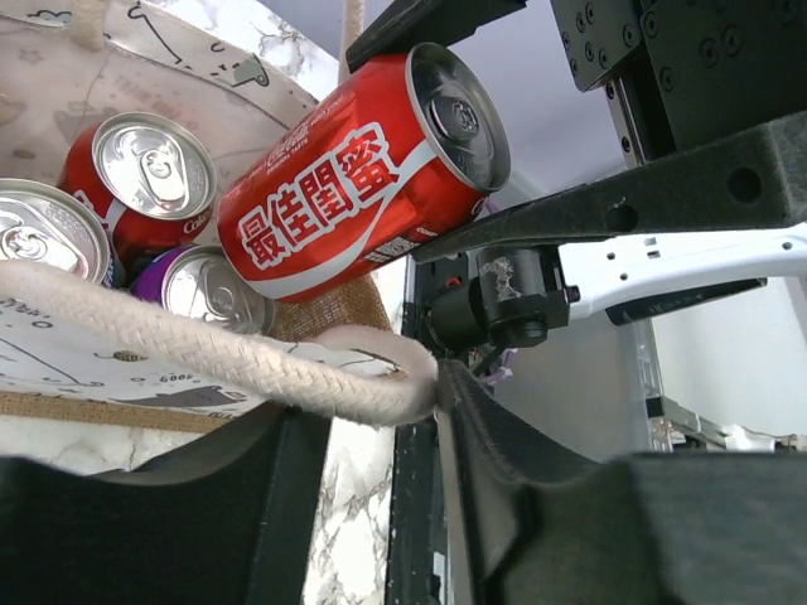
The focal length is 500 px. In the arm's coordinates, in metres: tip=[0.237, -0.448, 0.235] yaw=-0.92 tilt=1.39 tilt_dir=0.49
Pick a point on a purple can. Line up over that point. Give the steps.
Purple can: at (192, 280)
Going straight down, the gripper lands at: (160, 459)
Error right in the picture ~ -0.034 m, ignoring height (the point only appears right of the landing spot because of the viewpoint)
Error up in the picture ~ 0.060 m
Picture right, in the arm's axes = (cos(yaw), sin(yaw)) = (cos(-0.92), sin(-0.92)) = (0.606, -0.796)
Picture up, in the arm's axes = (-sin(yaw), cos(yaw)) = (0.796, 0.606)
Move = error right * picture right + error up * picture up = -0.034 * (0.606, -0.796) + 0.060 * (0.796, 0.606) = (0.027, 0.063) m
Target = tip + move = (0.237, -0.448) + (0.027, 0.063) = (0.264, -0.385) m
Length of the move = sqrt(0.027**2 + 0.063**2) = 0.069 m
Lined up before moving (within 0.02 m)? 0.069 >= 0.02, so no
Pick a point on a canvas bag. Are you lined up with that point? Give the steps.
Canvas bag: at (85, 62)
Going straight down, the gripper lands at: (160, 459)
Error right in the picture ~ -0.099 m
Error up in the picture ~ 0.143 m
Picture right, in the arm's axes = (cos(yaw), sin(yaw)) = (cos(-0.92), sin(-0.92)) = (0.606, -0.796)
Picture up, in the arm's axes = (-sin(yaw), cos(yaw)) = (0.796, 0.606)
Move = error right * picture right + error up * picture up = -0.099 * (0.606, -0.796) + 0.143 * (0.796, 0.606) = (0.054, 0.165) m
Target = tip + move = (0.237, -0.448) + (0.054, 0.165) = (0.291, -0.283) m
Length of the move = sqrt(0.054**2 + 0.165**2) = 0.174 m
Lined up (within 0.02 m)? 0.174 >= 0.02, so no
